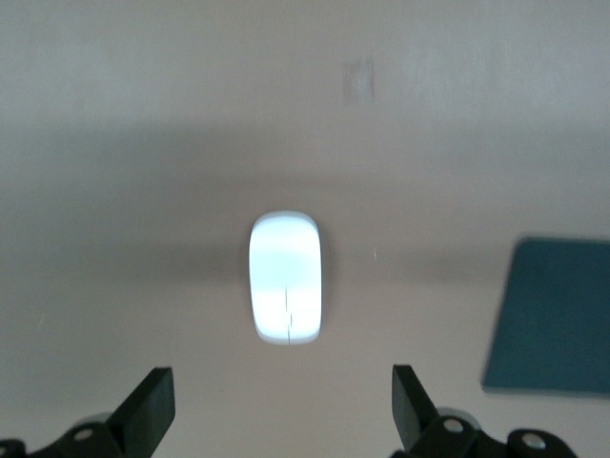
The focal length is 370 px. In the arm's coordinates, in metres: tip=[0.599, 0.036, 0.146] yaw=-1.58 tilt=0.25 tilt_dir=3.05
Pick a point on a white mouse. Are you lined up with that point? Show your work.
White mouse: at (284, 239)
Spot straight below the gripper: (298, 248)
Error right in the picture ≈ -0.012 m
Error up in the picture ≈ 0.009 m
Picture right, in the arm's axes = (cos(yaw), sin(yaw)) = (cos(-1.58), sin(-1.58)) = (-0.009, -1.000)
Picture up, in the arm's axes = (-sin(yaw), cos(yaw)) = (1.000, -0.009)
Move = error right × picture right + error up × picture up = -0.012 × (-0.009, -1.000) + 0.009 × (1.000, -0.009) = (0.009, 0.012) m
Goal = tip + move = (0.599, 0.036) + (0.009, 0.012) = (0.608, 0.048) m
Length of the move = √(0.009² + 0.012²) = 0.015 m
Lined up (within 0.02 m)? 0.015 < 0.02, so yes
